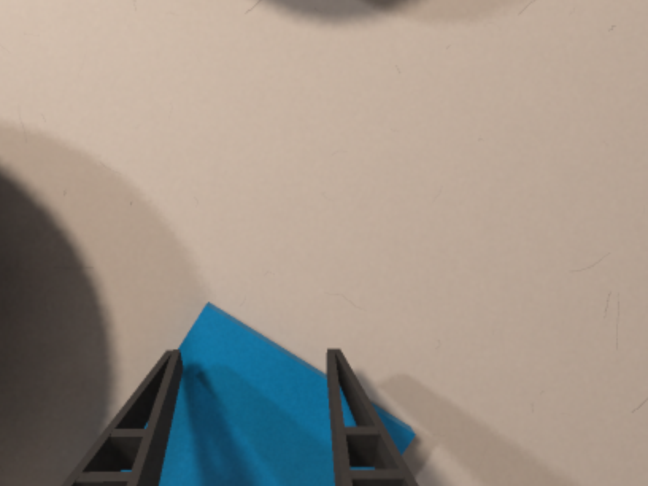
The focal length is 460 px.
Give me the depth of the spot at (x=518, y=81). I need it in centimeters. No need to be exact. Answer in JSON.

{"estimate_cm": 14}

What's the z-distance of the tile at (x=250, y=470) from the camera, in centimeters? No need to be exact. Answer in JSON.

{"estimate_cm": 14}

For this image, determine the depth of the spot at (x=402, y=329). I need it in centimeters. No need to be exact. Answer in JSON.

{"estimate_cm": 14}

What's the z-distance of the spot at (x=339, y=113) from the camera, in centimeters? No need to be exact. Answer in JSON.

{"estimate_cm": 14}

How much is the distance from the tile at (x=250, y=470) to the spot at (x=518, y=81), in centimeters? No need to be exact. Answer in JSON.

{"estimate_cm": 14}

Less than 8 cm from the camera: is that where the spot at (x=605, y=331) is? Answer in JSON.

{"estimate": false}

